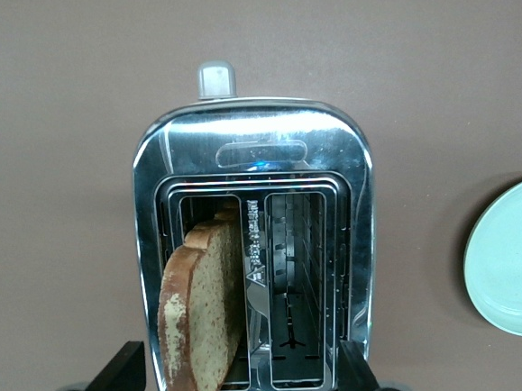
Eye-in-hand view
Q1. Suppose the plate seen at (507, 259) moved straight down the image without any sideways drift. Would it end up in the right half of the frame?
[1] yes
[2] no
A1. [1]

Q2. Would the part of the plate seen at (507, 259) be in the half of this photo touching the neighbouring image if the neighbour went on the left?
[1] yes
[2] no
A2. [2]

